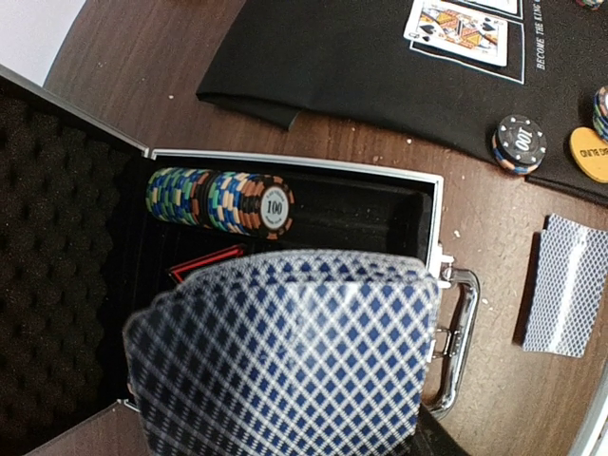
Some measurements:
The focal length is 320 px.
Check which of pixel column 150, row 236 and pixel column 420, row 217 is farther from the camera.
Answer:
The more distant is pixel column 150, row 236.
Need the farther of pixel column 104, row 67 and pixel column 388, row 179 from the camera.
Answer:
pixel column 104, row 67
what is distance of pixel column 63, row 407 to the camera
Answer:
It's roughly 152 mm from the lens.
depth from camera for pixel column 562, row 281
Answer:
I'd estimate 176 mm.
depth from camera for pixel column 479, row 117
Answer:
198 mm, roughly.
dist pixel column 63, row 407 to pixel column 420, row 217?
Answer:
About 268 mm apart.
